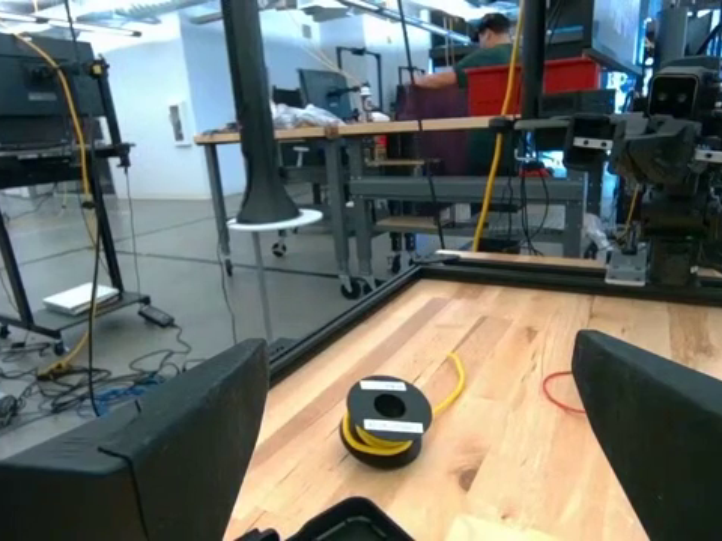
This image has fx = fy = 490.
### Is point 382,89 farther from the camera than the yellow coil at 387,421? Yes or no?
Yes.

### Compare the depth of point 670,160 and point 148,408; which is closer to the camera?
Point 148,408.

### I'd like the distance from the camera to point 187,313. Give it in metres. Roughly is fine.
About 2.9 m.

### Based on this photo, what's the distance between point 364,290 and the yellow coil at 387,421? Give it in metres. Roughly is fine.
About 2.6 m.

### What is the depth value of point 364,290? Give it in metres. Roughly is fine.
About 3.0 m.

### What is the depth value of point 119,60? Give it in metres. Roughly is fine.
About 5.6 m.

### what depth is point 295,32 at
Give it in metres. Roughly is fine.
About 5.1 m.

